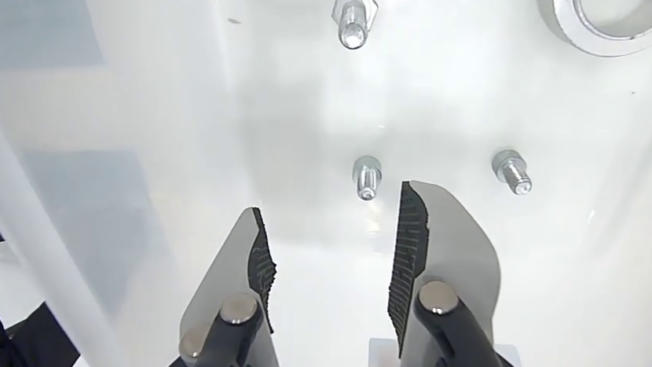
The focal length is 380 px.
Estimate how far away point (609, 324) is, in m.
0.23
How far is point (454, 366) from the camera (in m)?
0.07
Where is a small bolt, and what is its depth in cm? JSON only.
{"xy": [365, 179], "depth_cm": 15.9}
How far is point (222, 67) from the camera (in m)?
0.14
